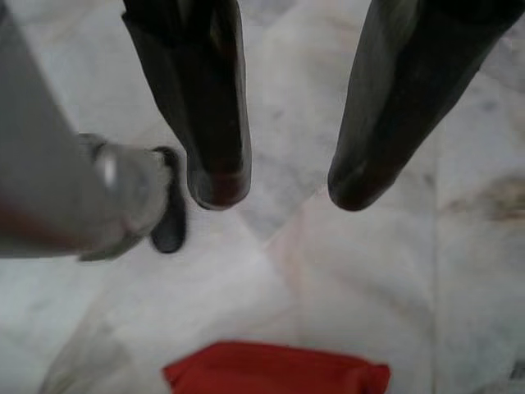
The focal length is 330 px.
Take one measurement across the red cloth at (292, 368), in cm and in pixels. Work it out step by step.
True size ≈ 40.5 cm
Endpoints: (165, 368), (388, 368)
Apparent size = 388 − 165 = 223 px
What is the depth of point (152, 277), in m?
0.586
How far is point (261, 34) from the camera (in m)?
0.658
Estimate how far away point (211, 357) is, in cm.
56.2
